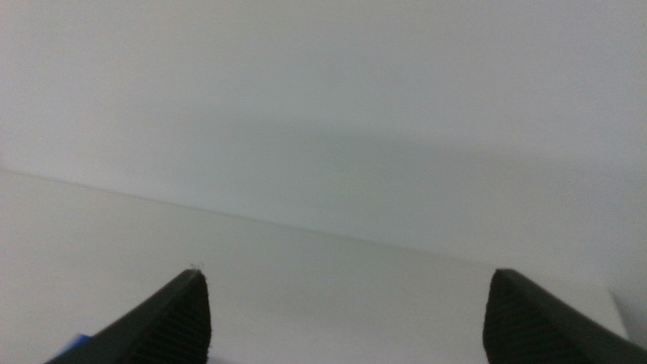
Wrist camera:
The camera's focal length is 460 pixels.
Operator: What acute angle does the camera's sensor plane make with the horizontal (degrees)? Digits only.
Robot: 63
